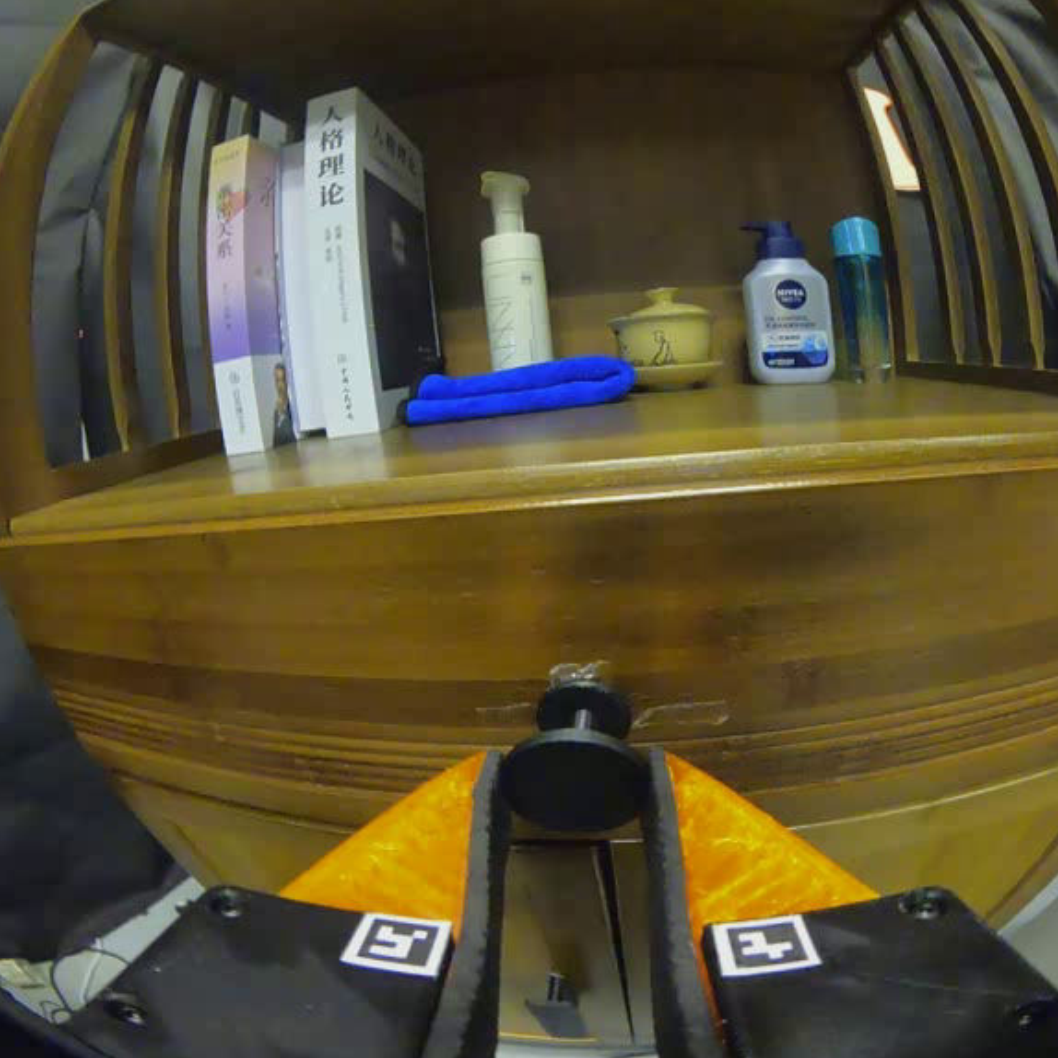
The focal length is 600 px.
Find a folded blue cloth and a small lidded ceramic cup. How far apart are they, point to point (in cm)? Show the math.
Folded blue cloth: pixel (520, 387), depth ~ 33.0 cm
Small lidded ceramic cup: pixel (664, 336), depth ~ 38.1 cm
Gap in the image plane ~ 10.4 cm
Depth gap = 38.1 - 33.0 = 5.1 cm
Total distance = sqrt(gap in the image plane**2 + depth gap**2) = sqrt(10.4**2 + 5.1**2) = 11.6 cm
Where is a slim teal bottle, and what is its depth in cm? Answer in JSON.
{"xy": [861, 295], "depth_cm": 37.2}
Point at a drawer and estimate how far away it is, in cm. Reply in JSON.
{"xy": [612, 612], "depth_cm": 15.7}
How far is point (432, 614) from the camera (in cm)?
16.0
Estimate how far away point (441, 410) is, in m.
0.318
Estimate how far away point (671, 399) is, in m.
0.341
